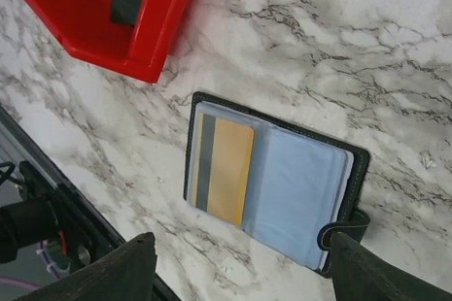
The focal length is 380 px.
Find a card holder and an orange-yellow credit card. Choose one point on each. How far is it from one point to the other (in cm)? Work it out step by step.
Card holder: pixel (283, 181), depth ~ 28.5 cm
Orange-yellow credit card: pixel (225, 144), depth ~ 30.3 cm
Difference across the image ~ 5.4 cm
Depth difference = 30.3 - 28.5 = 1.8 cm
Distance = sqrt(difference across the image**2 + depth difference**2) = sqrt(5.4**2 + 1.8**2) = 5.7 cm
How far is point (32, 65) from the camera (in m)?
0.493
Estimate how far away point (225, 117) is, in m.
0.296
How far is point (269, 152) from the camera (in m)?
0.286
